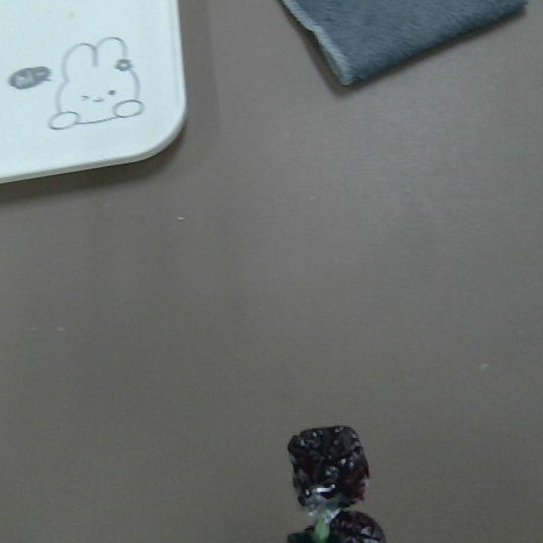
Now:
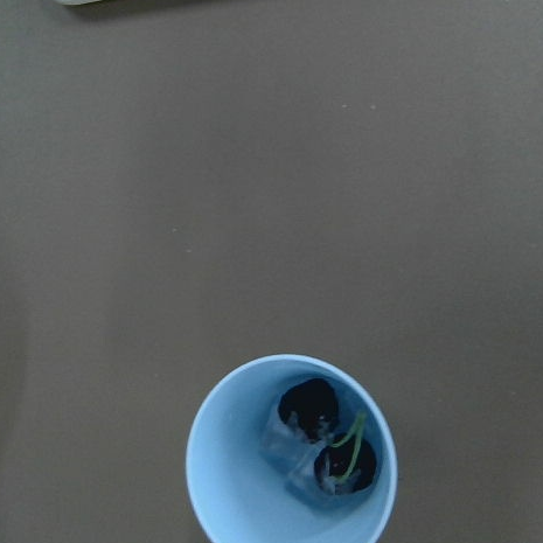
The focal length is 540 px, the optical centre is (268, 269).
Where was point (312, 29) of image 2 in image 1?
[10, 245]
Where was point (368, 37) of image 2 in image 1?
[62, 253]
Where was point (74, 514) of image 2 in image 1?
out of view
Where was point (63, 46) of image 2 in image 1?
out of view
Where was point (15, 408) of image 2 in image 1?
out of view
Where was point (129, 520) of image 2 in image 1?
out of view
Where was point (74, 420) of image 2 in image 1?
out of view
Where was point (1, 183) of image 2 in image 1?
out of view
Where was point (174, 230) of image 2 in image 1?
out of view
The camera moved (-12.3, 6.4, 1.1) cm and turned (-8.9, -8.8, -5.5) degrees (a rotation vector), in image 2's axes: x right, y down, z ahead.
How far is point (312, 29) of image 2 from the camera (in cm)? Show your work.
Match in image 1: (10, 245)
Lens distortion: small
With the camera's turn undone = (10, 245) rotated by (8.9, 8.8, 5.5) degrees = (108, 143)
Parallax in x = 108 - 312 = -204 px
Pixels from centre = 108 - 268 = -160 px
Depth = (focal length · move right - pixels from centre · move ahead) / parallax = (540 · (-12.3) - (-160) · 1.1) / (-204) = (-6642 - (-176)) / (-204) = -6466 / (-204) = 31.7 cm
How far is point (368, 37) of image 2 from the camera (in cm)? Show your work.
Match in image 1: (62, 253)
Lens distortion: small
With the camera's turn undone = (62, 253) rotated by (8.9, 8.8, 5.5) degrees = (156, 155)
Parallax in x = 156 - 368 = -212 px
Pixels from centre = 156 - 268 = -112 px
Depth = (focal length · move right - pixels from centre · move ahead) / parallax = (540 · (-12.3) - (-112) · 1.1) / (-212) = (-6642 - (-123.2)) / (-212) = -6518.8 / (-212) = 30.7 cm
